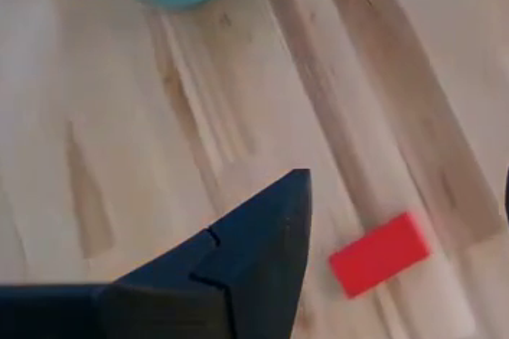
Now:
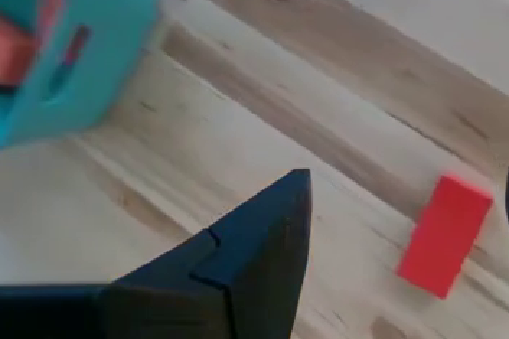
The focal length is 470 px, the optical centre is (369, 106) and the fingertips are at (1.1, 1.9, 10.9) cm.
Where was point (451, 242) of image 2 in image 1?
[382, 262]
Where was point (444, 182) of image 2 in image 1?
[404, 217]
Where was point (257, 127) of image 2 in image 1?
[296, 90]
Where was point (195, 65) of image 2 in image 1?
[281, 15]
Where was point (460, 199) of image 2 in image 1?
[406, 237]
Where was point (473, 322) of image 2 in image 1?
[358, 326]
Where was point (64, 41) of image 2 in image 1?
out of view
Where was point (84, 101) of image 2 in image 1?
out of view
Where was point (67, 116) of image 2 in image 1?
out of view
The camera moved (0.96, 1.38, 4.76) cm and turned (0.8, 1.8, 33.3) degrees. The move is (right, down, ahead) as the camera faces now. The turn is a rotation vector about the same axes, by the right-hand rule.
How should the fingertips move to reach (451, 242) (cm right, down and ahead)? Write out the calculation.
Match in image 1: (382, 262)
Lens distortion: small
Without the rotation = (382, 262) rotated by (-0.8, -1.8, -33.3) degrees = (454, 240)
Parallax in x = 454 − 451 = 3 px, too small to triangulate
Depth ≈ 24.7 cm
Right of the camera = (x − centre x) × depth / focal length = (451 − 369) × 24.7 / 470 = 4.3 cm
Down from the camera = (y − centre y) × depth / focal length = (242 − 106) × 24.7 / 470 = 7.1 cm
From the fingertips = (right, down, depth) − fingertips = (4.3, 7.1, 24.7) − (1.1, 1.9, 10.9) = (3.2, 5.2, 13.8) cm
Between the fingers? no
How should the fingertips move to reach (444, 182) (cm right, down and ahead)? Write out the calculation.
Match in image 1: (404, 217)
Lens distortion: small
Without the rotation = (404, 217) rotated by (-0.8, -1.8, -33.3) degrees = (447, 190)
Parallax in y = 190 − 182 = 8 px, too small to triangulate
Depth ≈ 24.9 cm
Right of the camera = (x − centre x) × depth / focal length = (444 − 369) × 24.9 / 470 = 4.0 cm
Down from the camera = (y − centre y) × depth / focal length = (182 − 106) × 24.9 / 470 = 4.0 cm
From the fingertips = (right, down, depth) − fingertips = (4.0, 4.0, 24.9) − (1.1, 1.9, 10.9) = (2.9, 2.1, 14.0) cm
Between the fingers? no
